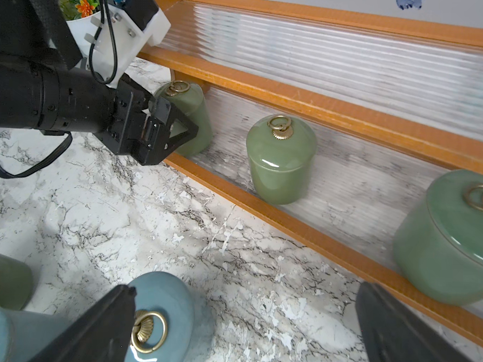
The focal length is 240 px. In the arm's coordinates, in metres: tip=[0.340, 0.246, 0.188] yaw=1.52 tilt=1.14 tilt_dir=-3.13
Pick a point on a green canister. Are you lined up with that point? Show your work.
Green canister: at (281, 138)
Where the gripper would land if lowered vertically: (267, 340)
Offset right in the picture ≈ 0.026 m
Offset up in the picture ≈ 0.149 m
Picture right, in the arm's axes = (cos(yaw), sin(yaw)) = (cos(1.52), sin(1.52)) = (0.051, 0.999)
Picture up, in the arm's axes = (-sin(yaw), cos(yaw)) = (-0.999, 0.051)
Move = offset right * picture right + offset up * picture up = 0.026 * (0.051, 0.999) + 0.149 * (-0.999, 0.051) = (-0.148, 0.034) m
Target = tip + move = (0.340, 0.246) + (-0.148, 0.034) = (0.192, 0.280) m
Distance to move = sqrt((-0.148)^2 + 0.034^2) = 0.152 m
Lined up (within 0.02 m)? 0.152 >= 0.02, so no
